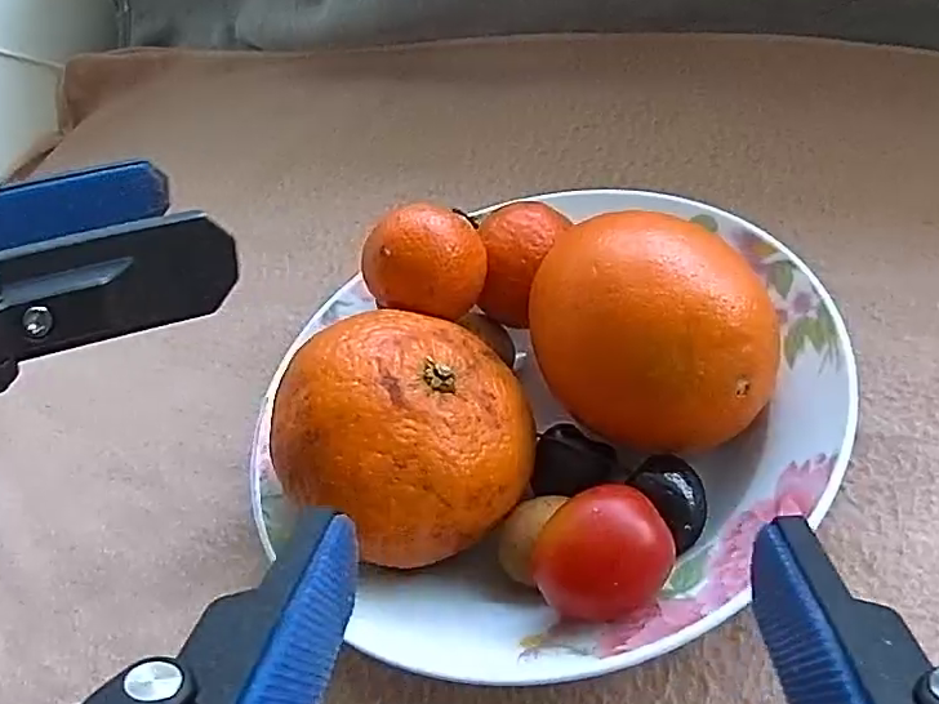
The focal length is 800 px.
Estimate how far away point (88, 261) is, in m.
0.12
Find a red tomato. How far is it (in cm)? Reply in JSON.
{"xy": [601, 534], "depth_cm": 17.4}
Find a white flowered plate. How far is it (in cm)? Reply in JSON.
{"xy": [824, 413], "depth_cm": 20.1}
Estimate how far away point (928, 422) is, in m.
0.22
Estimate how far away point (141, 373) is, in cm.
31.8
